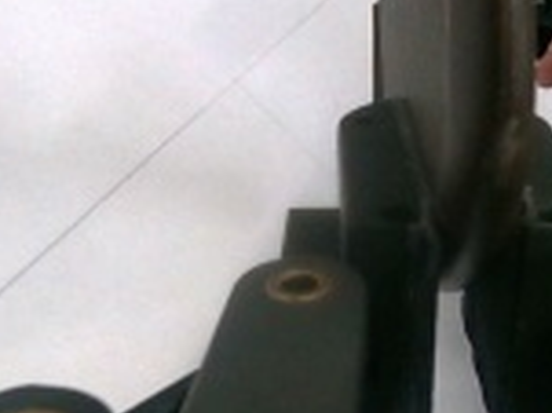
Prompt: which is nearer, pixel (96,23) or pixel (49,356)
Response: pixel (49,356)

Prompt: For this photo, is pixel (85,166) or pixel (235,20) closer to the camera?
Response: pixel (85,166)

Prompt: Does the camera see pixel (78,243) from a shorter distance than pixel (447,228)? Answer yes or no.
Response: No

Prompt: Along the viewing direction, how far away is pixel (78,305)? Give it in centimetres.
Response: 24.7

